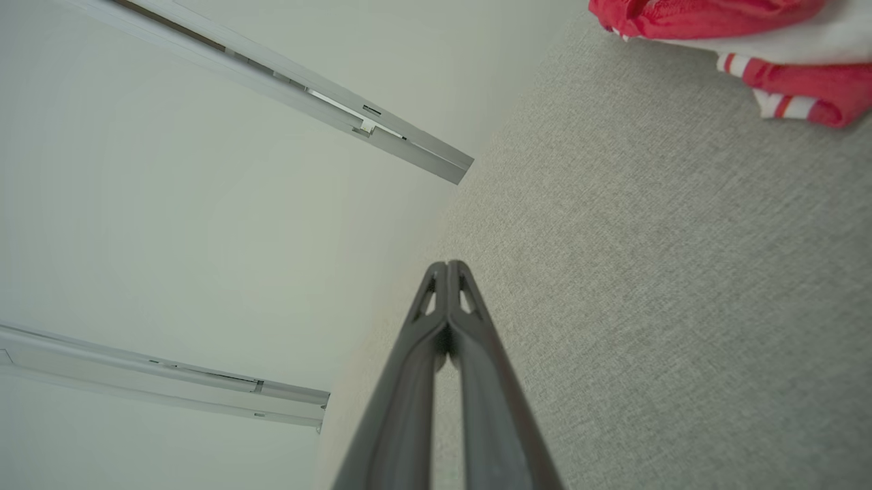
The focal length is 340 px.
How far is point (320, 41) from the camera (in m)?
0.578
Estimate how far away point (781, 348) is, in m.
0.111
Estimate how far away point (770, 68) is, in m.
0.126
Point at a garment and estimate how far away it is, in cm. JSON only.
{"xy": [798, 92], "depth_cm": 11.9}
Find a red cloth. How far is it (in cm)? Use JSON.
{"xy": [667, 19], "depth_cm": 15.5}
